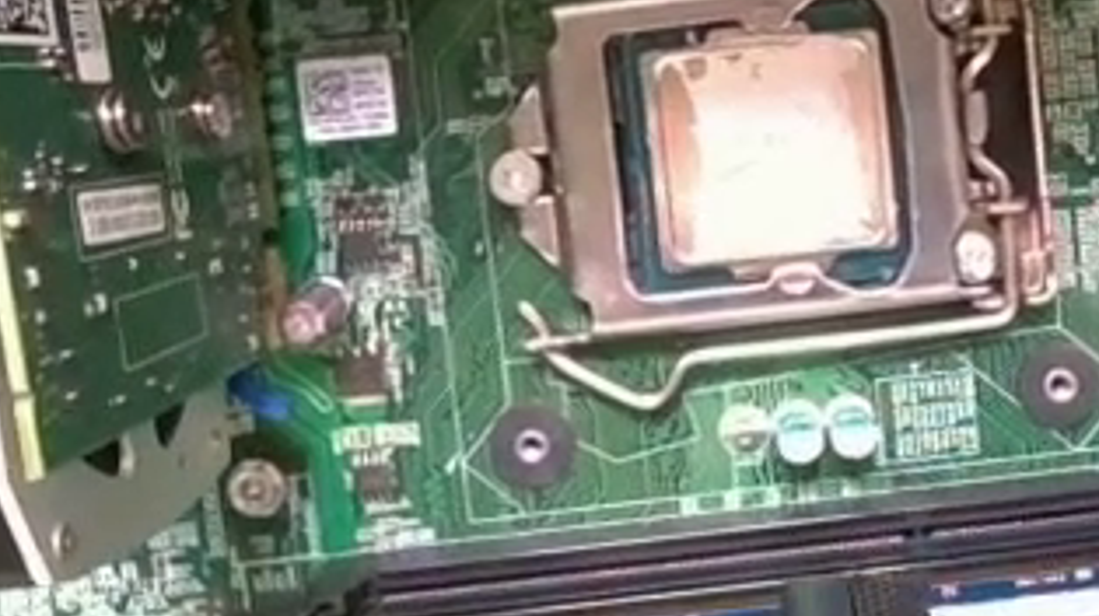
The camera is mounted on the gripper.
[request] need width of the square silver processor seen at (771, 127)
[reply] approx. 3.2 cm
